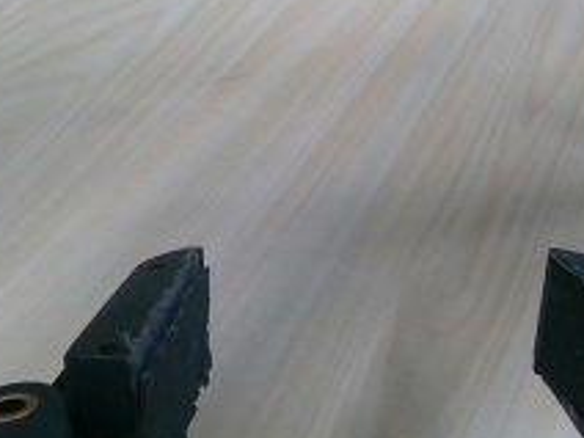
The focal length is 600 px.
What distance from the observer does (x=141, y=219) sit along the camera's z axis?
0.194 m

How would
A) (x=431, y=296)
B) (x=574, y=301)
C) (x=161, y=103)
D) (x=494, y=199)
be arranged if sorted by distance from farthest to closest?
(x=161, y=103)
(x=494, y=199)
(x=431, y=296)
(x=574, y=301)

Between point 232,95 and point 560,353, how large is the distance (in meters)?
0.175

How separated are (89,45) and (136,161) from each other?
0.076m

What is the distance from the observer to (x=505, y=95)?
0.813 feet

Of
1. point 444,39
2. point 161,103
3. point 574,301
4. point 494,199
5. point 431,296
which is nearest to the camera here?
point 574,301

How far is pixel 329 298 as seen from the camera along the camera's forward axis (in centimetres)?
17.6

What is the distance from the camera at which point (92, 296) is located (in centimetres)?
17.4

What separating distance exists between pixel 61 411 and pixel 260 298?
0.361ft

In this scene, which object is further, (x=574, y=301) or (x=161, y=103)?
(x=161, y=103)

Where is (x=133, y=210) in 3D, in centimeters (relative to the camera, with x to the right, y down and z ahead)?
(-5.1, -0.2, 19.6)

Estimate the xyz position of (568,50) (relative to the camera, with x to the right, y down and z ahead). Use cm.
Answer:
(12.8, -7.7, 27.3)

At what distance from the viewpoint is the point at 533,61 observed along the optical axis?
26.5 centimetres

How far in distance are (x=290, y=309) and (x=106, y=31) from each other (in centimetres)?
16.1

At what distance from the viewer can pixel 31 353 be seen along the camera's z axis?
161 mm

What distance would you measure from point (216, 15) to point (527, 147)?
5.87 inches

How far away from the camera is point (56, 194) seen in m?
0.200

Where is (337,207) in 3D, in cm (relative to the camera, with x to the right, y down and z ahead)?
(1.5, -0.3, 20.0)

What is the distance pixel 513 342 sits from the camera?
16.7cm

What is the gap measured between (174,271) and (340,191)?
0.394 ft

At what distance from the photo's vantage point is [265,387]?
0.156 meters

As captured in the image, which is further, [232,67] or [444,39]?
[444,39]

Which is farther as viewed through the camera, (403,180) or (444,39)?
(444,39)
